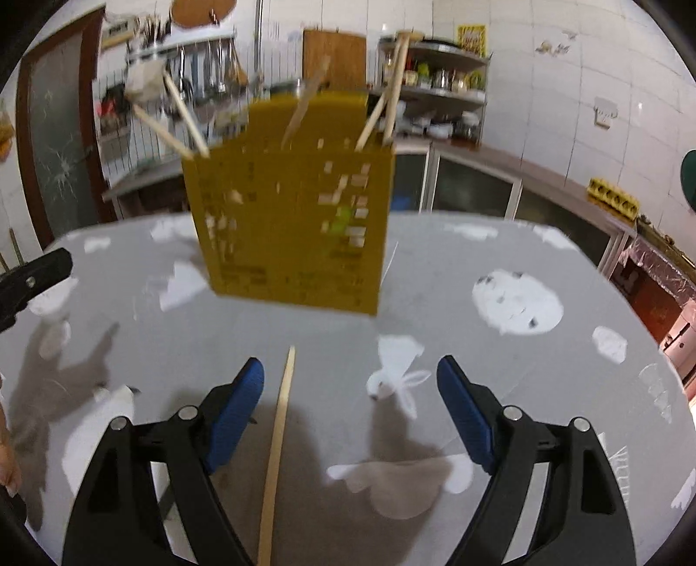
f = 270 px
How much is the distance from the spot at pixel (430,107) to the spot at pixel (340,182)?
A: 202.1 cm
B: 140.7 cm
A
How far away from the viewer does the spot at pixel (430,107) sit?
A: 160.9 cm
B: 77.4 cm
A
What is the depth separation between the spot at pixel (529,263) and the spot at pixel (183,137), the farther of the two?
A: 78.2 cm
B: 171.9 cm
A
Quick one: the yellow holder at (292,226) or the spot at pixel (160,302), which is farther out from the camera?
A: the spot at pixel (160,302)
B: the yellow holder at (292,226)
A
Camera-wise, the spot at pixel (283,72) or the spot at pixel (340,182), which is closer?
A: the spot at pixel (283,72)
B: the spot at pixel (340,182)
B
What's the camera's distance to the spot at pixel (282,284)?
A: 21.1 cm
B: 10.5 cm
A
